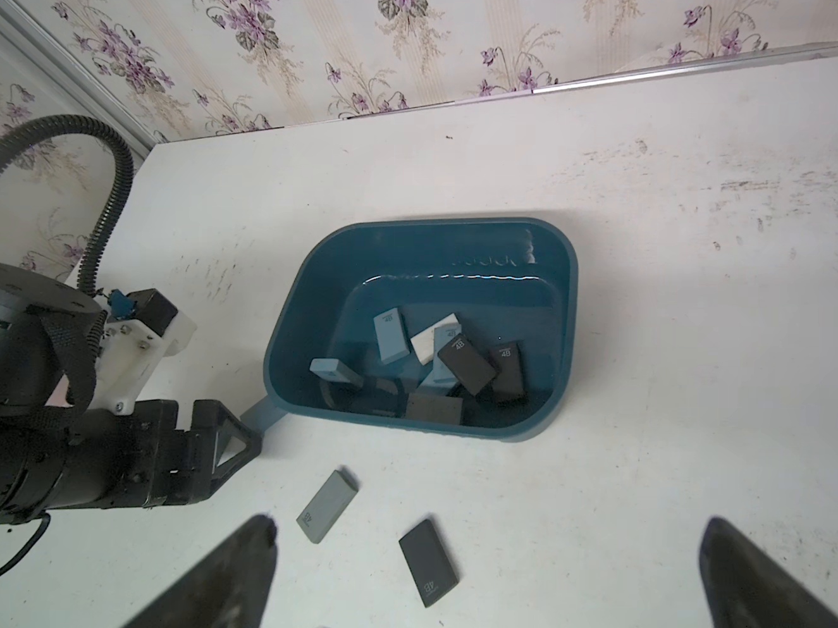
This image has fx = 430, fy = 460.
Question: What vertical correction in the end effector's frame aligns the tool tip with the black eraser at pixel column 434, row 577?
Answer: The up/down move of the end effector in its own frame that lines it up with the black eraser at pixel column 434, row 577 is 20.0 centimeters down.

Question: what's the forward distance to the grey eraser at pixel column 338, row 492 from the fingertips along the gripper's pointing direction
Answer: Moving straight along its axis, the tool tip reaches the level of the grey eraser at pixel column 338, row 492 after 17.4 centimeters.

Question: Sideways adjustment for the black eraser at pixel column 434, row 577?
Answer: Compared with the fingertips, the black eraser at pixel column 434, row 577 sits off to the side by 3.2 centimeters to the left.

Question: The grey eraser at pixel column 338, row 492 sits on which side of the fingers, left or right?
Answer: From the hand's current position, the grey eraser at pixel column 338, row 492 is to the left.

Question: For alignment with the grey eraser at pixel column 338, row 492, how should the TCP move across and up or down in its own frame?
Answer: The alignment correction needed for the grey eraser at pixel column 338, row 492 in the tool frame is 11.3 centimeters to the left and 19.0 centimeters down.

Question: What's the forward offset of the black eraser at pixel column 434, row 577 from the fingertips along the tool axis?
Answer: Projected onto the approach axis, the distance from the fingertips to the black eraser at pixel column 434, row 577 comes to 11.8 centimeters.

